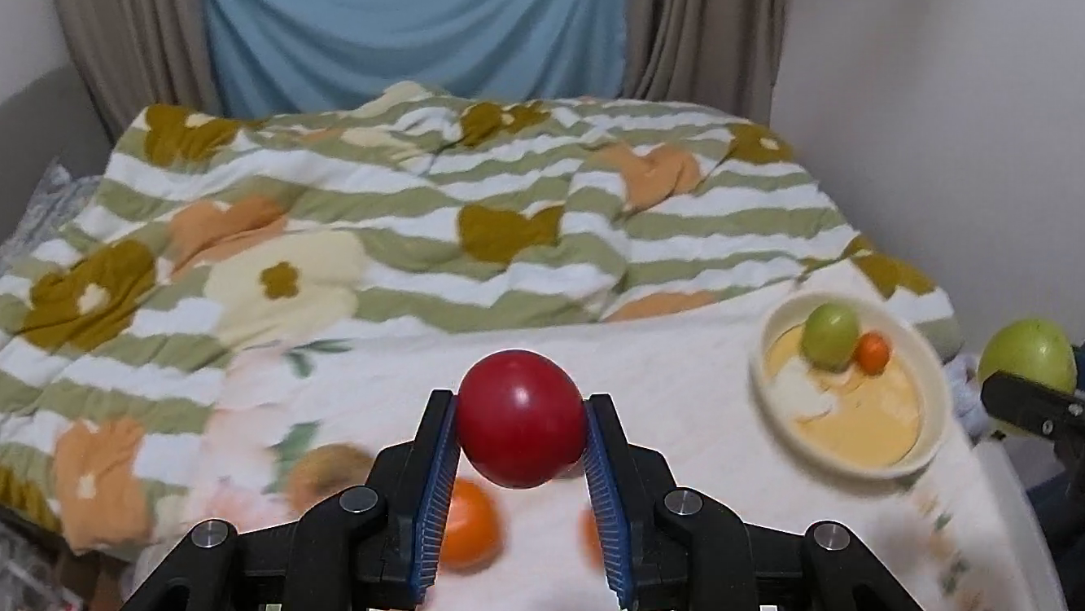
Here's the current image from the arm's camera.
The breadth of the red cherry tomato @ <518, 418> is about 2.9 cm.
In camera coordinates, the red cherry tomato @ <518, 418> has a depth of 10.3 cm.
